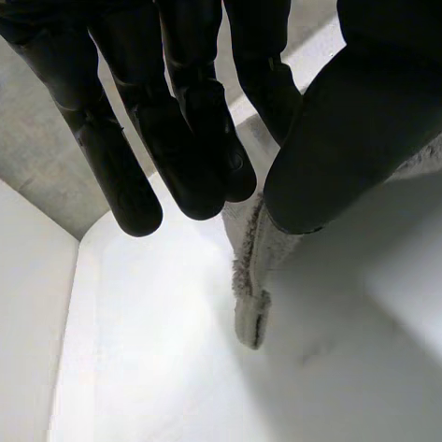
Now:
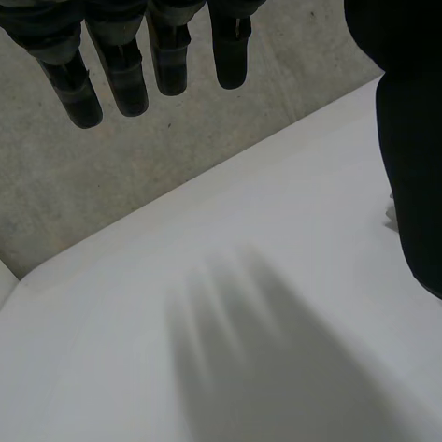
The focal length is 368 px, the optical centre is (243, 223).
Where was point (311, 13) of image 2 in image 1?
out of view
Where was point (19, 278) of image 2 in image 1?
[79, 239]
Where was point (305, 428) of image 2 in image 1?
[350, 271]
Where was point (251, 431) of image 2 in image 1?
[315, 282]
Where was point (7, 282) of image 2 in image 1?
[72, 243]
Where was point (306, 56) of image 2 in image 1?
out of view
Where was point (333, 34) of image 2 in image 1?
out of view
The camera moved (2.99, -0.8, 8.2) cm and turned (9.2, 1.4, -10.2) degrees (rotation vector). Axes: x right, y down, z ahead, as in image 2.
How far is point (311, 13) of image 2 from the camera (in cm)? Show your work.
Same point in image 1: out of view, so can't triangulate
Depth by eye ≈ 62.8 cm
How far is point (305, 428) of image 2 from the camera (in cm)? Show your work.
Same point in image 1: (350, 271)
Lens distortion: small
Corrected for the turn = (350, 271) rotated by (-9.2, -1.4, 10.2) degrees = (328, 350)
Parallax in y = 350 - 428 = -78 px
Pixels from centre = 350 - 223 = 127 px
Depth = (focal length × move down - pixels from centre × move ahead) / parallax = (368 × (-0.8) - 127 × 8.2) / (-78) = (-294.4 - 1041.4) / (-78) = -1335.8 / (-78) = 17.1 cm
